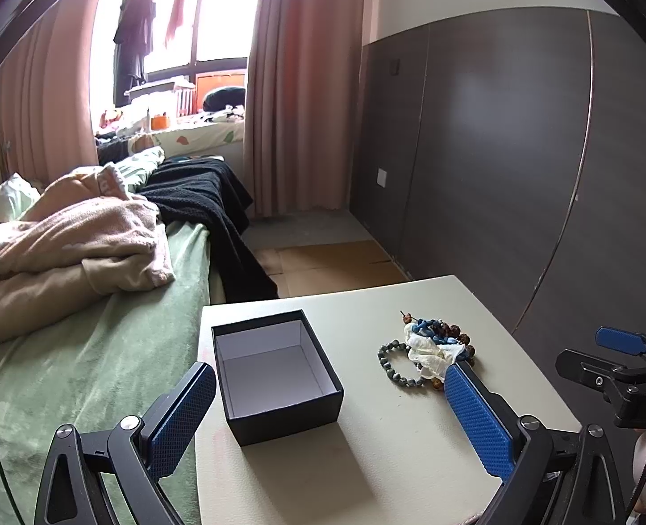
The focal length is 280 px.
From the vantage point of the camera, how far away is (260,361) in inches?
11.84

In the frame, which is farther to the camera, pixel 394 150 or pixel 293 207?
pixel 293 207

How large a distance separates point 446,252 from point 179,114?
7.374ft

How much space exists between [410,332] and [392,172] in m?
1.145

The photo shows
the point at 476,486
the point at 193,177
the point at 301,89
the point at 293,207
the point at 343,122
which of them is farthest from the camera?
the point at 293,207

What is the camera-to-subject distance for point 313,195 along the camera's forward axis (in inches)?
68.34

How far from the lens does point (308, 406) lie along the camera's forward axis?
207 mm

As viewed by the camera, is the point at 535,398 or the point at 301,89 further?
the point at 301,89

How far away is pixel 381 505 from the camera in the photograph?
16.3 centimetres

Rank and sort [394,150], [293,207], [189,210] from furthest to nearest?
[293,207]
[394,150]
[189,210]

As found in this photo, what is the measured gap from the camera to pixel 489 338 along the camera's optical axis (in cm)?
33.9

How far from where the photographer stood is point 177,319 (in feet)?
1.176

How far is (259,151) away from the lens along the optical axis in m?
1.449

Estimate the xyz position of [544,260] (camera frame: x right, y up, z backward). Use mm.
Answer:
(583, 20, -553)

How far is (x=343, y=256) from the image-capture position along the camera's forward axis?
1.396m

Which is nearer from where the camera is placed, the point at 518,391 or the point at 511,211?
the point at 518,391

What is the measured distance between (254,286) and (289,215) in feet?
3.073

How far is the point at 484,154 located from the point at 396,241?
0.680 meters

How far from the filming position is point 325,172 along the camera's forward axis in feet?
5.405

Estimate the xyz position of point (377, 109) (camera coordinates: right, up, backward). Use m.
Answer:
(0.294, 0.846, -1.325)

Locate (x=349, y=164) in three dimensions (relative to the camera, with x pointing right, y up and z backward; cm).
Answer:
(16.5, 63.2, -167.9)

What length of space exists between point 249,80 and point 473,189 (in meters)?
1.226

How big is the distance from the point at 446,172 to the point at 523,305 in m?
0.549
